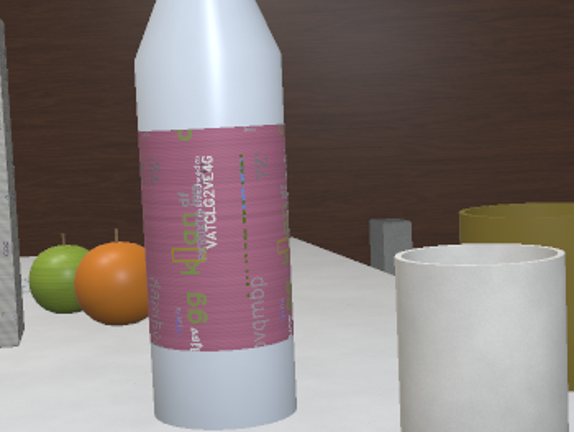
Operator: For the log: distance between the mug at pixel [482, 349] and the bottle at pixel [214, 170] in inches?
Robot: About 6.0 inches
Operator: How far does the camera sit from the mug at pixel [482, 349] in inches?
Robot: About 19.0 inches
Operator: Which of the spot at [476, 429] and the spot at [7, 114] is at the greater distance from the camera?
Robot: The spot at [7, 114]
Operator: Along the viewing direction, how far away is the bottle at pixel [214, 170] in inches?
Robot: About 20.9 inches
